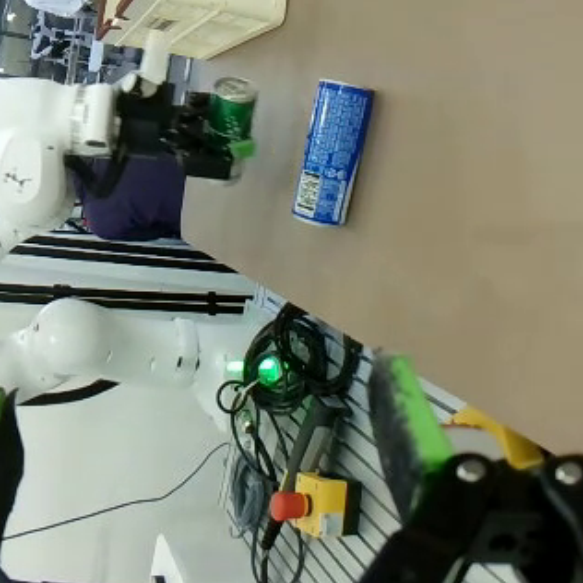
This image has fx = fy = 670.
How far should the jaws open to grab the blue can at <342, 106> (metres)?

0.051 metres

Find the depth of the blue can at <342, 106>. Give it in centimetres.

58.5 centimetres

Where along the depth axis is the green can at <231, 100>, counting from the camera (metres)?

0.800 metres

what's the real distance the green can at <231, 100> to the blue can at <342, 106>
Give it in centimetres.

23.6 centimetres

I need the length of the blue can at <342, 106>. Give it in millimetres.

132 millimetres

